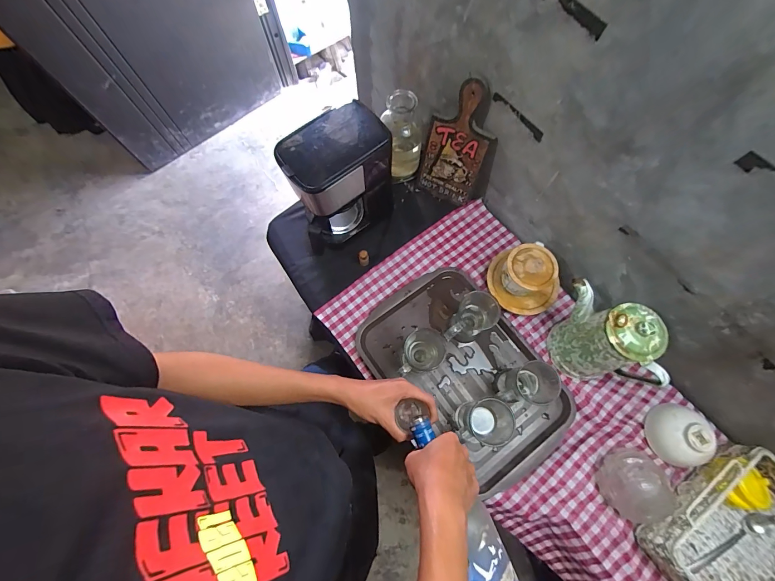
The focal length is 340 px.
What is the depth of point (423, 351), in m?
0.651
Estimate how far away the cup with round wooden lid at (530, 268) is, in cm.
72.8
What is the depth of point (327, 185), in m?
0.664
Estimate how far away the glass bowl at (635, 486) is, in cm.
59.0
